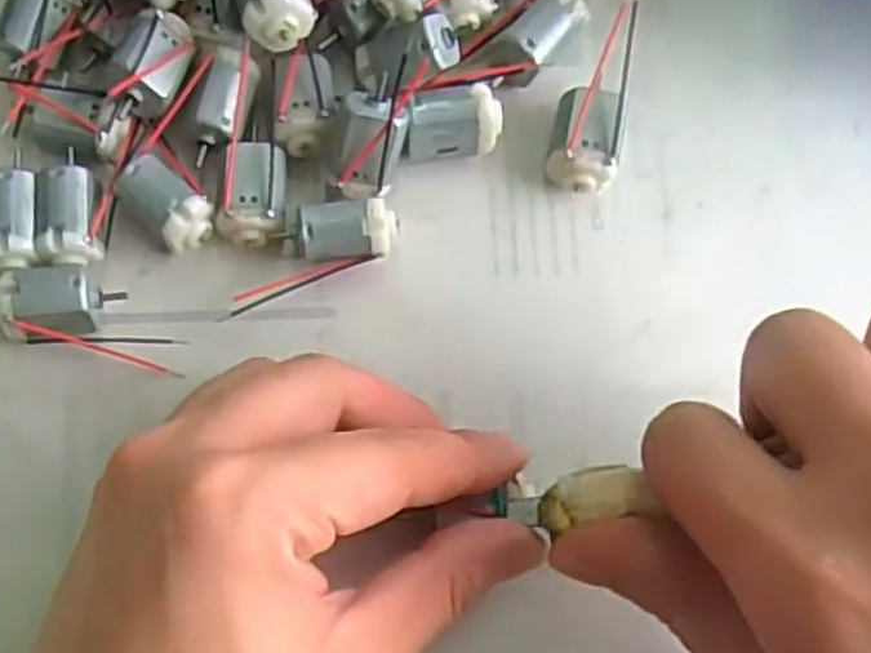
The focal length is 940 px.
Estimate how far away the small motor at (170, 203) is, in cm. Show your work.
Edge pixels: (126, 166), (205, 241)
Real size: about 3.1 cm
Size in the image = sqrt((205 - 126)^2 + (241 - 166)^2) = 109 px
Distance = focal length * real size / size in the image = 940 * 3.1 / 109 = 26.7 cm
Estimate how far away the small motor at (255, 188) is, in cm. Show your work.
Edge pixels: (260, 142), (247, 245)
Real size: about 3.0 cm
Size in the image = sqrt((260 - 247)^2 + (245 - 142)^2) = 104 px
Distance = focal length * real size / size in the image = 940 * 3.0 / 104 = 27.1 cm
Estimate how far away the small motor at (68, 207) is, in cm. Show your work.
Edge pixels: (69, 150), (69, 264)
Real size: about 3.2 cm
Size in the image = 264 - 150 = 114 px
Distance = focal length * real size / size in the image = 940 * 3.2 / 114 = 26.4 cm
